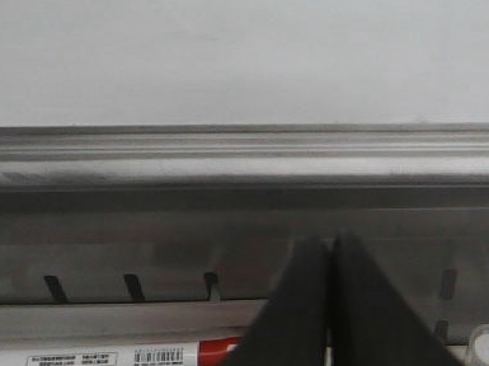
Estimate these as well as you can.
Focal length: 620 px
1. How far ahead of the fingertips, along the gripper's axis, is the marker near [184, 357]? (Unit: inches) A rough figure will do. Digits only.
6
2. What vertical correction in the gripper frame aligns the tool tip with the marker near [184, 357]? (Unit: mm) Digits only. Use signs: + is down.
150
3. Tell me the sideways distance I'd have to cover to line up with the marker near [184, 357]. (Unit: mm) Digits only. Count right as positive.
-71
